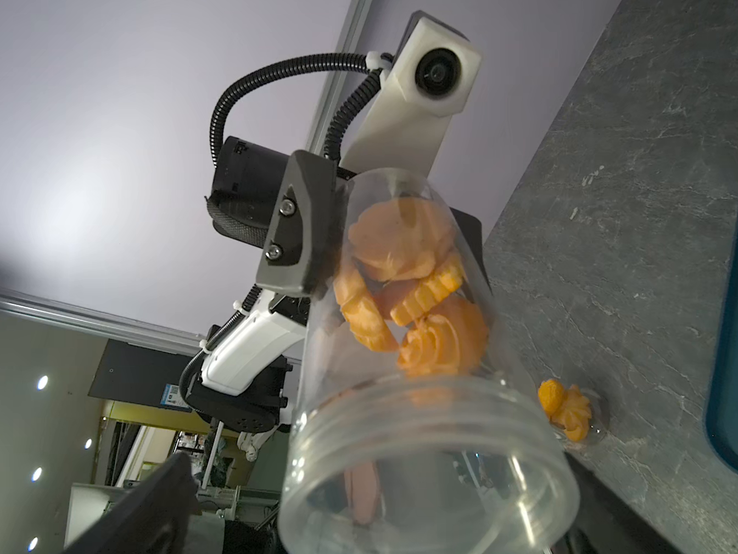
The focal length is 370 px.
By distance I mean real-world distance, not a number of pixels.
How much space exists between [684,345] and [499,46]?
481 millimetres

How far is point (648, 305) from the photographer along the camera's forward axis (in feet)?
1.370

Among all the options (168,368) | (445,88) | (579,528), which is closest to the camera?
(579,528)

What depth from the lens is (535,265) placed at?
0.598 m

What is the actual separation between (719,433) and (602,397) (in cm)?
11.5

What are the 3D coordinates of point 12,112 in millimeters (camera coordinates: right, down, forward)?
(-555, -239, 564)

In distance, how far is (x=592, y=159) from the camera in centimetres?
54.3

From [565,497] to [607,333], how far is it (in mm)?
461

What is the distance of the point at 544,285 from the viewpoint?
0.569m

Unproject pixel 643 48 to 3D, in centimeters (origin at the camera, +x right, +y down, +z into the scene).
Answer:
(38.2, -29.8, 50.6)

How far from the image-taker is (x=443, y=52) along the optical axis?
0.152m

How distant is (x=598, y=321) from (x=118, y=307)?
0.831m

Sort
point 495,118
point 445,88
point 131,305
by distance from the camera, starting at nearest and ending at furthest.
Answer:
1. point 445,88
2. point 495,118
3. point 131,305

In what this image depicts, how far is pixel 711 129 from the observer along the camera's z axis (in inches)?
15.71

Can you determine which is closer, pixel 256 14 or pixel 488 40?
pixel 256 14

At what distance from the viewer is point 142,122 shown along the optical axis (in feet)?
1.945

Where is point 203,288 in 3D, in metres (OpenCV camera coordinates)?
(-0.329, 0.019, 0.734)

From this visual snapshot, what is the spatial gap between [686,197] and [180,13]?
0.703 m

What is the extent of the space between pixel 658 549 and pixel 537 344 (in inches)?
20.94

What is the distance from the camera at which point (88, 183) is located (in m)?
0.625

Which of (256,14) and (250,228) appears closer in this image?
(250,228)

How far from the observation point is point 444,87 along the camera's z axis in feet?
0.509

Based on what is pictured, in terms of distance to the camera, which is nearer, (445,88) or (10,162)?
(445,88)
